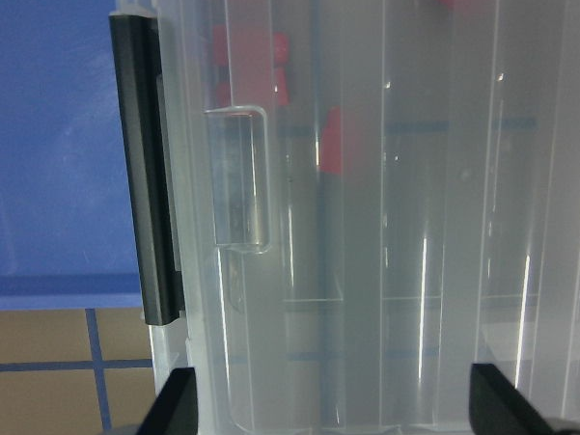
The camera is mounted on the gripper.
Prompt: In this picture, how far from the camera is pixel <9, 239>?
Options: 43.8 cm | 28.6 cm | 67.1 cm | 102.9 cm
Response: 43.8 cm

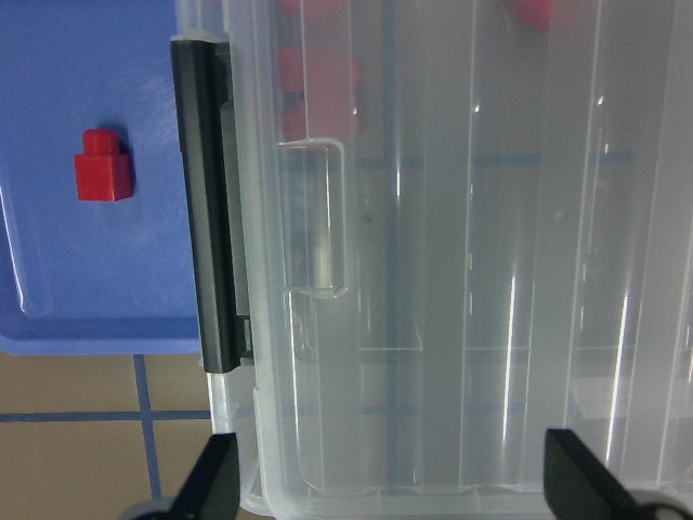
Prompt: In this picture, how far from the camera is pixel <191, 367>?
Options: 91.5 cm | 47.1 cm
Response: 47.1 cm

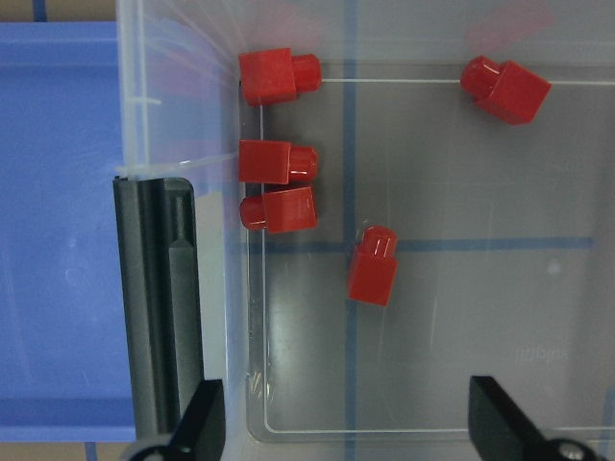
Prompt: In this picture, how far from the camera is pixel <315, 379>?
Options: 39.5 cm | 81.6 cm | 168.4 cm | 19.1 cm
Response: 39.5 cm

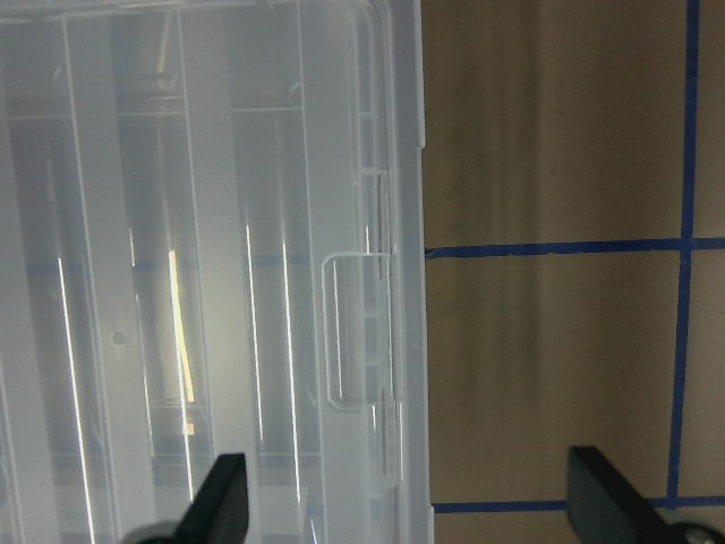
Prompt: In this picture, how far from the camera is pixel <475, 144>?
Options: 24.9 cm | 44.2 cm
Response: 44.2 cm

